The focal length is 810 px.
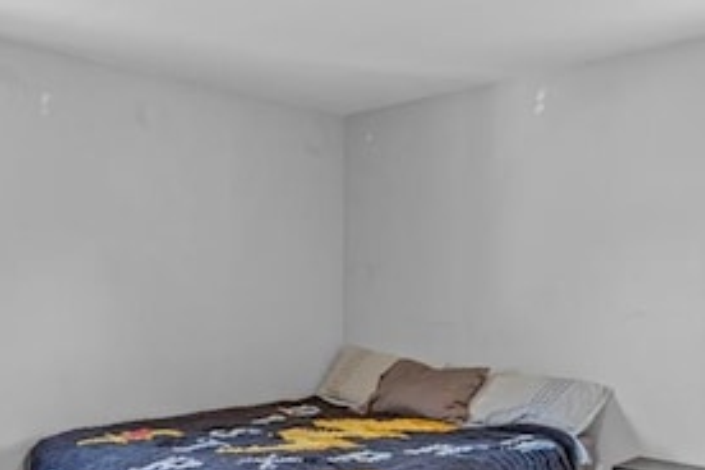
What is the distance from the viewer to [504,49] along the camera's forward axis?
13.0 ft

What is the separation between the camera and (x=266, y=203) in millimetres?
5037

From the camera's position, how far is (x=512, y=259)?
4.43 m

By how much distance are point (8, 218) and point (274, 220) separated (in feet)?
5.28

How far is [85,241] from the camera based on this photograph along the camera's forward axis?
4.18m

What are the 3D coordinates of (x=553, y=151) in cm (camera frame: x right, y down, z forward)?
(106, -43, 428)

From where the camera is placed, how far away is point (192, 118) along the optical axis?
4697mm

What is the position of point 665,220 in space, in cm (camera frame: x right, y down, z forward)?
(149, -6, 379)

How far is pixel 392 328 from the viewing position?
5069 millimetres

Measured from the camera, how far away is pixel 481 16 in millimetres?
3489

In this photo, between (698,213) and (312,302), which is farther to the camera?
(312,302)

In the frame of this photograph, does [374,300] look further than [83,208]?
Yes

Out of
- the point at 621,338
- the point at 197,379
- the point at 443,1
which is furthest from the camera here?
the point at 197,379

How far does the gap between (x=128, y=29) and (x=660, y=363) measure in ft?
9.47

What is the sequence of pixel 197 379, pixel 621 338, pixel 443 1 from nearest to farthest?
pixel 443 1 < pixel 621 338 < pixel 197 379

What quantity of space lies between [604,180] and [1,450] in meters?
3.17

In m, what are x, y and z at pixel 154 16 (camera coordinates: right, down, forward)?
(-0.83, -0.92, 3.60)

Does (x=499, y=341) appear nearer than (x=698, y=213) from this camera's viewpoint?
No

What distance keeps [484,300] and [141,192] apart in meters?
1.96

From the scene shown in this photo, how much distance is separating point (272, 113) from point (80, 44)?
4.48 feet

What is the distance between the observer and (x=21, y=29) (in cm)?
379

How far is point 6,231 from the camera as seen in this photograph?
3.91 m

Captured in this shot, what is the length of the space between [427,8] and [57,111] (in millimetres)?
1915
